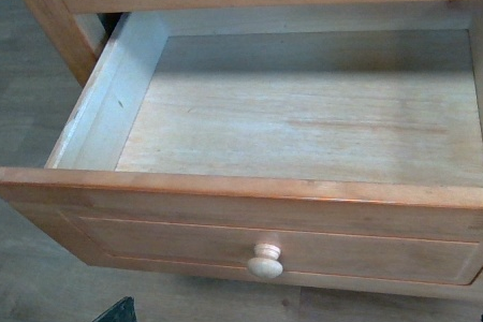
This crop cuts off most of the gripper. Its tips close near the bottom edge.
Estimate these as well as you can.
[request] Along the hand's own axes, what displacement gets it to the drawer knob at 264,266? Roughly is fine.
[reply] Left 1 cm, then down 11 cm, then forward 16 cm.
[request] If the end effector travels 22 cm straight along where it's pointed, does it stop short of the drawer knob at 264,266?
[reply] Nope.
